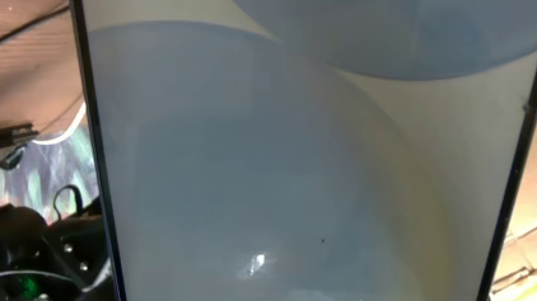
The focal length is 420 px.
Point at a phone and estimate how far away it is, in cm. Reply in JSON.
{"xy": [317, 79], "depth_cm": 6.7}
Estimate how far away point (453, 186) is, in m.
0.073
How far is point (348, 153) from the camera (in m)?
0.071
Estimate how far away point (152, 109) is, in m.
0.068
